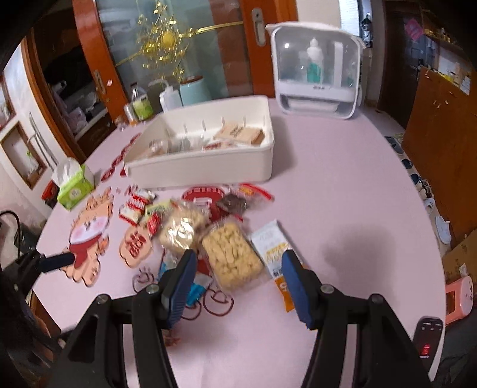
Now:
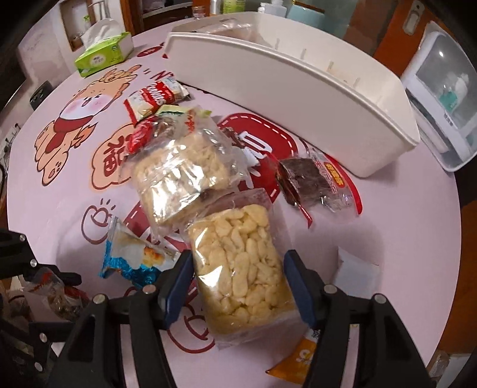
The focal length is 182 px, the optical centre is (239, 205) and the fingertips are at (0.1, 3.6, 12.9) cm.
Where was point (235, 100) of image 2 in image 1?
[181, 184]
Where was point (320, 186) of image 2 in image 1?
[240, 202]
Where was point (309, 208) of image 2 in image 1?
[243, 214]
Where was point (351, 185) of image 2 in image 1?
[260, 189]
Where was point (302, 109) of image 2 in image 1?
[212, 171]
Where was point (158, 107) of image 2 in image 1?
[144, 209]
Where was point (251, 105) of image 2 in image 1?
[190, 183]
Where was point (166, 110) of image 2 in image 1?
[150, 209]
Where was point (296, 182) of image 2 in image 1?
[226, 208]
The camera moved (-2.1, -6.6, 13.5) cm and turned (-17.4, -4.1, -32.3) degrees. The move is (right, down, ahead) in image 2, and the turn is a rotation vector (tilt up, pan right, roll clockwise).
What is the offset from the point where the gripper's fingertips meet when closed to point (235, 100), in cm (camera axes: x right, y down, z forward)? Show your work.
Same point in image 1: (181, 184)
Lens distortion: too large to triangulate
Depth by eye ≈ 19.0 cm
Right of the camera ≈ -0.4 cm
Down from the camera ≈ -12.4 cm
Offset = (right, down, depth) − fingertips = (-0.4, -12.4, 19.0) − (0.1, 3.6, 12.9) = (-0.5, -16.0, 6.1) cm
Is that point where the fingertips would close? no
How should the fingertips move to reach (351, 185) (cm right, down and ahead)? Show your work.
Same point in image 1: (260, 189)
Lens distortion: too large to triangulate
Depth by eye ≈ 15.3 cm
Right of the camera ≈ 11.0 cm
Down from the camera ≈ -2.0 cm
Offset = (right, down, depth) − fingertips = (11.0, -2.0, 15.3) − (0.1, 3.6, 12.9) = (10.9, -5.6, 2.4) cm
Is that point where the fingertips would close? no
